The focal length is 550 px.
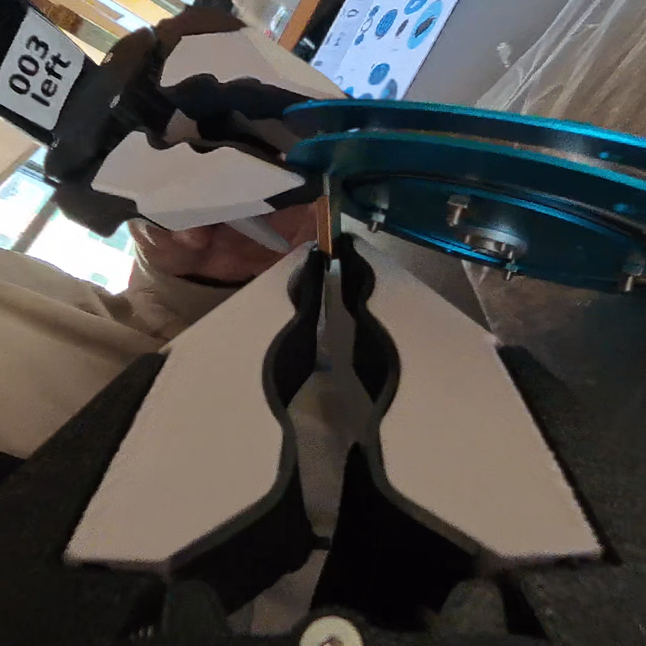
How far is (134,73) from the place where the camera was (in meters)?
0.206

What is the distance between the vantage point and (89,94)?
0.744ft

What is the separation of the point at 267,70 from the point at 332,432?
19.6 cm

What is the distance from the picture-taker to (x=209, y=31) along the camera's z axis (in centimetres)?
18.7

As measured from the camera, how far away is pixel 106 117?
205 mm

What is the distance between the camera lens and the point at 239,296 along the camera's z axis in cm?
11.0

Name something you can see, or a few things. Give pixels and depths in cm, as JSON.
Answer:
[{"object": "small brass standoff", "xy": [324, 226], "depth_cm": 13.7}, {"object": "assembly", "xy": [569, 204], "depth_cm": 10.1}]

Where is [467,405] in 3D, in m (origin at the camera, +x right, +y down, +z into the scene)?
(0.022, 0.012, 0.083)

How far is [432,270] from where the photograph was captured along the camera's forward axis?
0.277 m

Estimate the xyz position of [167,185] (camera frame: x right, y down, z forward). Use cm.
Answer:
(-4.6, -4.1, 16.2)

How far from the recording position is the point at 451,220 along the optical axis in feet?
0.408

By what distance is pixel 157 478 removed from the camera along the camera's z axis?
7.4 centimetres
